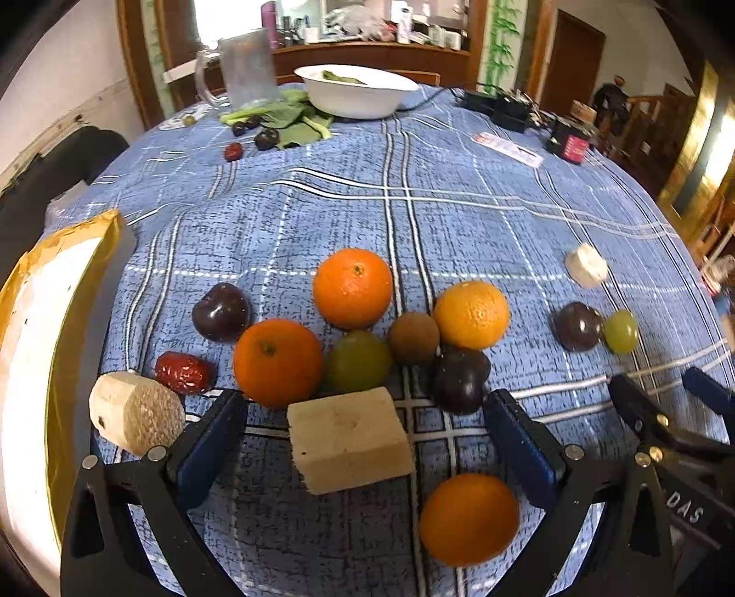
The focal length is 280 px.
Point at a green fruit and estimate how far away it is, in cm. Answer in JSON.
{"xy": [361, 361], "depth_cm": 10.3}
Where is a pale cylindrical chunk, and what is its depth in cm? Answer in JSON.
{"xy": [133, 411], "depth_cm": 7.4}
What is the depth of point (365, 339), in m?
0.11
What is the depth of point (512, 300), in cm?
14.0
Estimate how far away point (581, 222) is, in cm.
18.8
